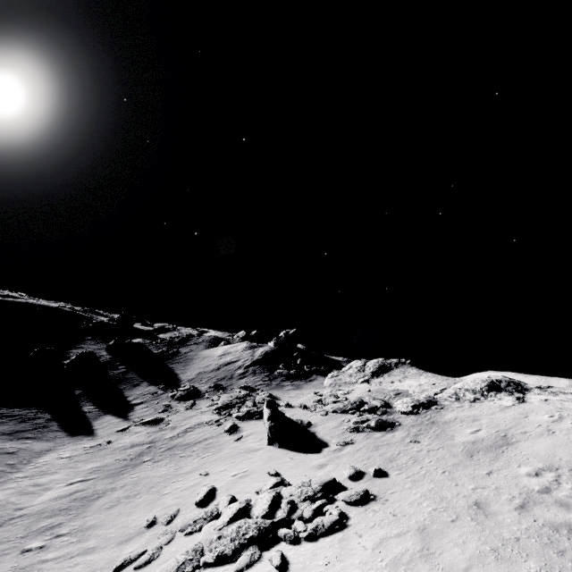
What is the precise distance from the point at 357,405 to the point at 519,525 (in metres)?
13.3

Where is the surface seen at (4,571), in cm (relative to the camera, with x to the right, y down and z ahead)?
(-974, 989, 991)

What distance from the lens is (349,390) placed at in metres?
26.3

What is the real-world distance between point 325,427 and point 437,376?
552 inches

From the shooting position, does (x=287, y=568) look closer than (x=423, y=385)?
Yes

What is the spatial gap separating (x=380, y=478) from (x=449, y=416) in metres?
8.39

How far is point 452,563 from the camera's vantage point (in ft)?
22.5

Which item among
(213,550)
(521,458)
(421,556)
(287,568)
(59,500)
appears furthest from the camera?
(59,500)

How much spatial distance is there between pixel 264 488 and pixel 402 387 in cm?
1621

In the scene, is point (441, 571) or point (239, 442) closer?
point (441, 571)

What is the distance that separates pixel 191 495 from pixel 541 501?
13.7 meters

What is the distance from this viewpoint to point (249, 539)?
30.6 ft

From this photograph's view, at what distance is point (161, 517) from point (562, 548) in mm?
13780

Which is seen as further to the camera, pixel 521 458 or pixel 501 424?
pixel 501 424

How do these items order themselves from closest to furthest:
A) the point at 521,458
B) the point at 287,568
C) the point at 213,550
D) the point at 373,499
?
1. the point at 287,568
2. the point at 213,550
3. the point at 373,499
4. the point at 521,458

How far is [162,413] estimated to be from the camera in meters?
25.7

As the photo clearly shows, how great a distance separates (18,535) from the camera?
1189cm

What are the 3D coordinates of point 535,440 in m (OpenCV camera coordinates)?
(11.08, 6.84, 12.69)

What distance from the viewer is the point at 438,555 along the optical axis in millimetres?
7199

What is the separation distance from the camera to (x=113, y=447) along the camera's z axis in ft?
67.3

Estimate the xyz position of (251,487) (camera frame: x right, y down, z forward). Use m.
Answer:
(-1.59, 9.34, 13.25)

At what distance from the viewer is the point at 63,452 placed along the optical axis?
19.8 meters

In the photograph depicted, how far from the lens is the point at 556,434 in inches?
505
